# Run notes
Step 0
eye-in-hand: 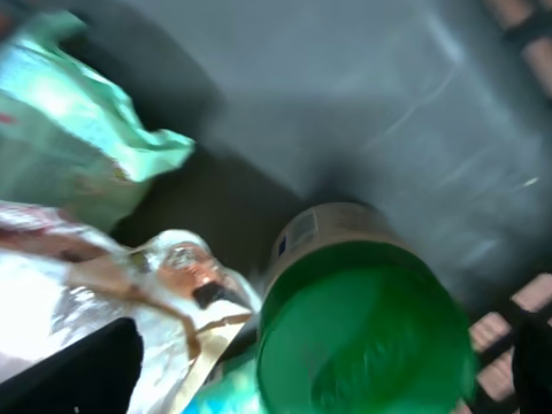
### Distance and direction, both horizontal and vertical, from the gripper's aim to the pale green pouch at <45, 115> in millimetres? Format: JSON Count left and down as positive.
{"left_mm": 99, "down_mm": -42}

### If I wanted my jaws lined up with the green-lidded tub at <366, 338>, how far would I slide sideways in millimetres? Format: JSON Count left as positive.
{"left_mm": -17}

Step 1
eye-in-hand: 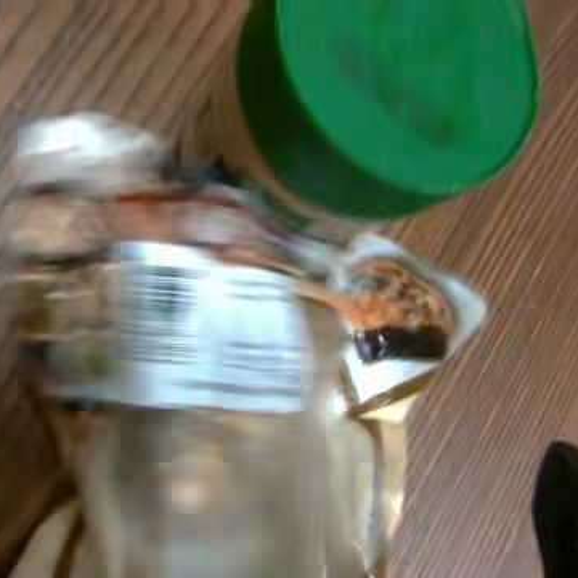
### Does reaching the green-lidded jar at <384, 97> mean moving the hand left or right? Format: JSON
{"estimate": "right"}

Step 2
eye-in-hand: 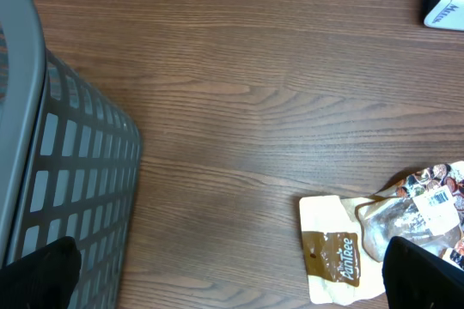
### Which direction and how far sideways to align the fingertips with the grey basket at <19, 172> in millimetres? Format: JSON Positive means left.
{"left_mm": 98}

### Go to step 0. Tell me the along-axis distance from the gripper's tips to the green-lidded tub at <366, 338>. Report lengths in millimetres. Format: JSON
{"estimate_mm": 7}

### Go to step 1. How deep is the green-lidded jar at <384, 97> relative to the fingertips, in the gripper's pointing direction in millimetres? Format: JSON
{"estimate_mm": 42}

